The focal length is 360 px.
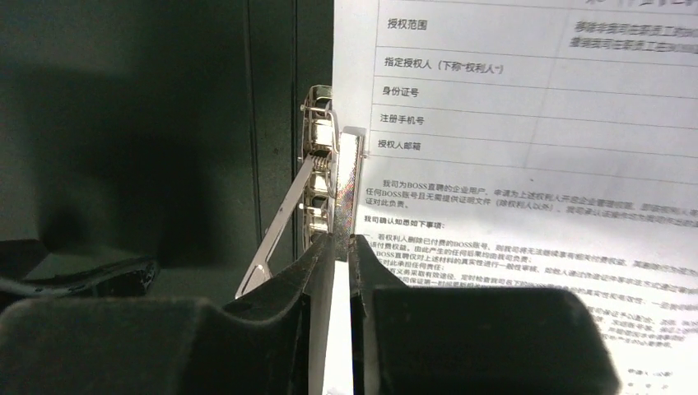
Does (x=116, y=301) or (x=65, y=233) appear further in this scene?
(x=65, y=233)

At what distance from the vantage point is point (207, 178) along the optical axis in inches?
7.15

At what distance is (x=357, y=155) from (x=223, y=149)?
2.62 inches

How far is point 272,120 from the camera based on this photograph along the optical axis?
162 mm

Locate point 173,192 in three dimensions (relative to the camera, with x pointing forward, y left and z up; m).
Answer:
(0.189, 0.097, 0.002)

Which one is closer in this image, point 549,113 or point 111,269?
point 549,113

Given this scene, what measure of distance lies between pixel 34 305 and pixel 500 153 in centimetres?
15.4

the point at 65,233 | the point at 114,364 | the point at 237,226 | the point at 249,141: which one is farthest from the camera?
the point at 65,233

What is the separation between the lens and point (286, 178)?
0.575 ft

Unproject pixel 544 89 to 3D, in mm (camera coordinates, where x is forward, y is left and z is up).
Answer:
(139, -74, 42)

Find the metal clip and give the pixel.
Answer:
[319,156]

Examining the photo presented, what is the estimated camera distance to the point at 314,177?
16.8 cm

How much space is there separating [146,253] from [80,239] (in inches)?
1.70

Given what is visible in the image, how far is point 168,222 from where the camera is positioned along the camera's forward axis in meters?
0.20

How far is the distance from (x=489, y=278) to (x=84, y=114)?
219mm

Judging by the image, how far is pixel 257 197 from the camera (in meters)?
0.18

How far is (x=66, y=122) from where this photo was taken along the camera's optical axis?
17.8 cm

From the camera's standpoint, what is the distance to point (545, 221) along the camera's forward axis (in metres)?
0.17
